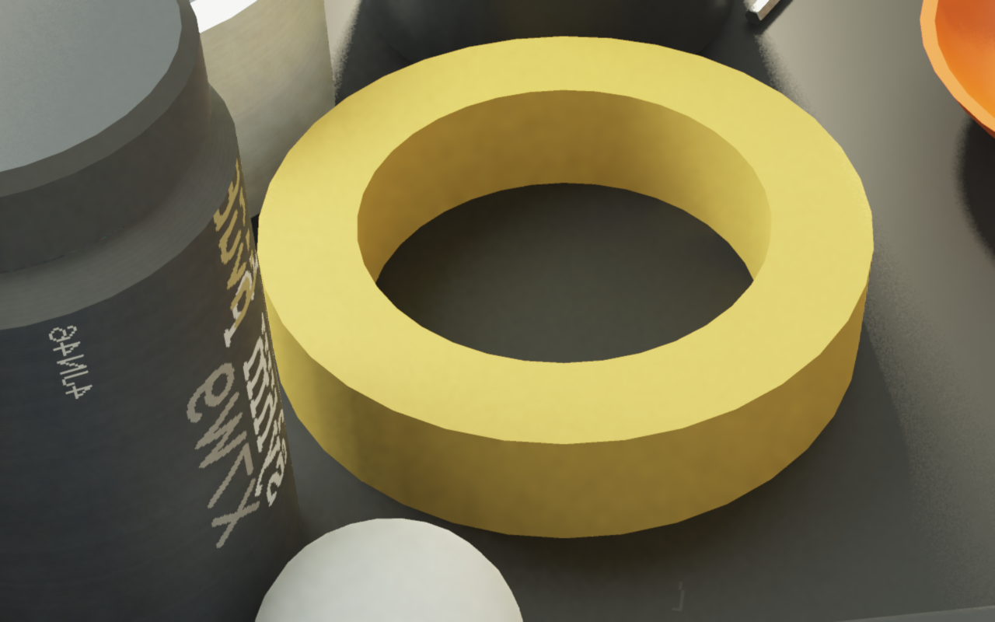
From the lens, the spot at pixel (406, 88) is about 35.7 centimeters away.
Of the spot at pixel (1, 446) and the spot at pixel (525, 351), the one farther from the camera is the spot at pixel (525, 351).
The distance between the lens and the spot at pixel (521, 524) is 30.2 centimeters.
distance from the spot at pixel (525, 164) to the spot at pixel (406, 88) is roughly 3.0 centimeters
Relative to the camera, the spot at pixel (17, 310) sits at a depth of 21.6 centimeters.
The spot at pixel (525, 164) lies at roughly 36.7 centimeters from the camera.
